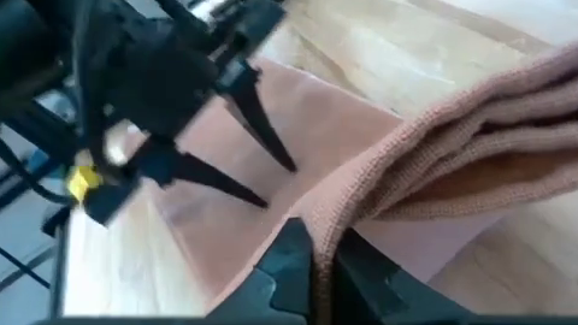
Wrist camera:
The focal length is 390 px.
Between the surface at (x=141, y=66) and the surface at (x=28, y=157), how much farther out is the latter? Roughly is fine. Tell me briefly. Depth difference is 0.27 metres.
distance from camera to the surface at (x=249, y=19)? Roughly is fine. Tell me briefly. The surface at (x=249, y=19) sits about 0.25 metres away.
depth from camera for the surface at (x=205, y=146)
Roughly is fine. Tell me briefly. About 0.37 metres from the camera.
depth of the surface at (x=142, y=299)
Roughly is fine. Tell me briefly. About 0.29 metres from the camera.
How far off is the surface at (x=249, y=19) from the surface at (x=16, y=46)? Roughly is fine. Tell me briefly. Just about 0.13 metres.
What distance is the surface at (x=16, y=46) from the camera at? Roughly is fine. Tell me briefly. It's about 0.19 metres away.
